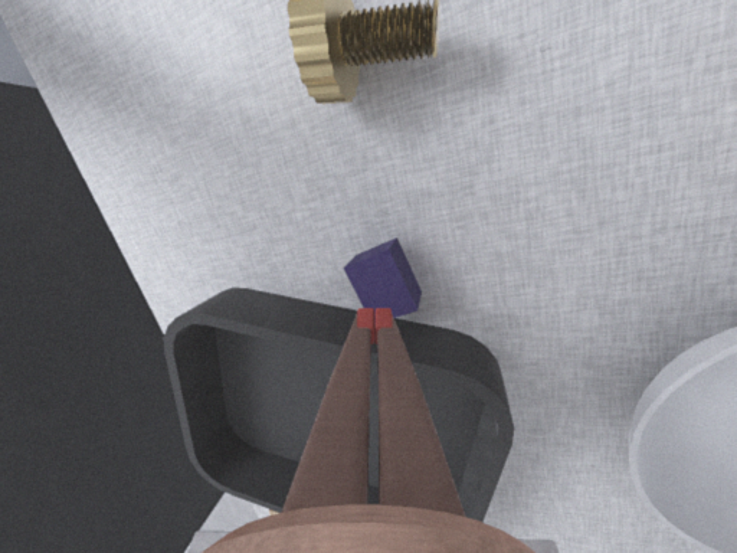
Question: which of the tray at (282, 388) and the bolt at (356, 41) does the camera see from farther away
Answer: The tray.

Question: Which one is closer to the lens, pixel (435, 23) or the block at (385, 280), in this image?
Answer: Pixel (435, 23).

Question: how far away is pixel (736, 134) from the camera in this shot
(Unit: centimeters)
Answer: 12.9 cm.

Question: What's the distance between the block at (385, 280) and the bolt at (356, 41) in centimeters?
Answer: 11.0 cm.

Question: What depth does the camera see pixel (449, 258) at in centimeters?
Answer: 18.0 cm.

